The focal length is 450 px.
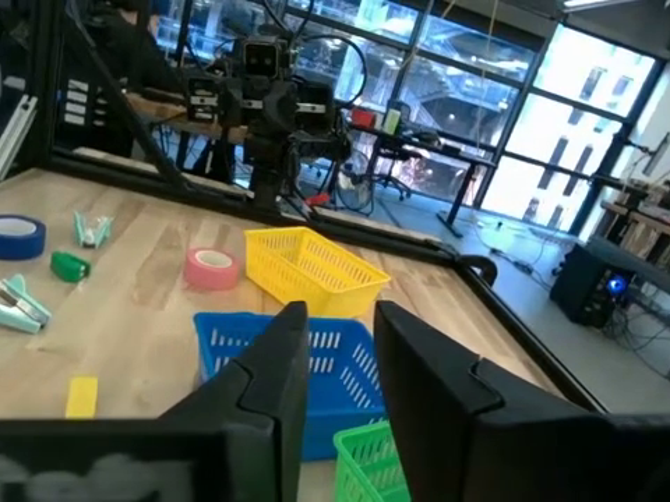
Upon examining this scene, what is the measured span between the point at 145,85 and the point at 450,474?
194.5cm

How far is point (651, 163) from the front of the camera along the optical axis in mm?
3909

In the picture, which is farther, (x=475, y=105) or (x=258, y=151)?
(x=475, y=105)

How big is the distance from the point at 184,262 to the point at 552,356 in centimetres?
46.2

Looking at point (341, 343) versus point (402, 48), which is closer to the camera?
point (341, 343)

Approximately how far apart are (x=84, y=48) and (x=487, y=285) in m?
0.722

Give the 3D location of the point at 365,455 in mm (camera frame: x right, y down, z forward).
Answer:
(19, 130, 291)

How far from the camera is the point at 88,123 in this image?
1.583 metres

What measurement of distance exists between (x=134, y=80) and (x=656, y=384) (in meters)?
3.328

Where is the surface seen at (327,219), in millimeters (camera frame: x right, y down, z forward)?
(-15, -56, 815)

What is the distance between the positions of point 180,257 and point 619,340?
3.668 m

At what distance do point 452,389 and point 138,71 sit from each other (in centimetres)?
193.2

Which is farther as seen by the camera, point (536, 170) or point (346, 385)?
point (536, 170)

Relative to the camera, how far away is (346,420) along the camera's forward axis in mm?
314

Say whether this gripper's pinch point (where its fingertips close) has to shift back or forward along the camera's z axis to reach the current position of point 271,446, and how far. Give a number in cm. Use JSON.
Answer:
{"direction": "back", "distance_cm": 5.4}

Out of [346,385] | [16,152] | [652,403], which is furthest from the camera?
[652,403]

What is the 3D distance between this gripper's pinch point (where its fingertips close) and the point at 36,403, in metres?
0.280

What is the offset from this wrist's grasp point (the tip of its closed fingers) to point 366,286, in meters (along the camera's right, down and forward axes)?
(0.029, 0.021, 0.389)

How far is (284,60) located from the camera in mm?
579

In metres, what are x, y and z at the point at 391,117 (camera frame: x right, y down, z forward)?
(0.470, -1.126, 3.858)

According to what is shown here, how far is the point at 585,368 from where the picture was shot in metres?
2.768

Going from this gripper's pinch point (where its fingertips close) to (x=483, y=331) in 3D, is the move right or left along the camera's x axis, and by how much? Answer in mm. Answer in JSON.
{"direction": "right", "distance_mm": 194}

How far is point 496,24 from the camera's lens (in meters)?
4.122

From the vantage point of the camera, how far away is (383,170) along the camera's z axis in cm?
433.3

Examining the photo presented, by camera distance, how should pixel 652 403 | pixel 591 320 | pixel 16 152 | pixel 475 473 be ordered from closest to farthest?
pixel 475 473 < pixel 16 152 < pixel 652 403 < pixel 591 320

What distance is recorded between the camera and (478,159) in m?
4.283

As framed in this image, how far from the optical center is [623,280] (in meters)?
3.302
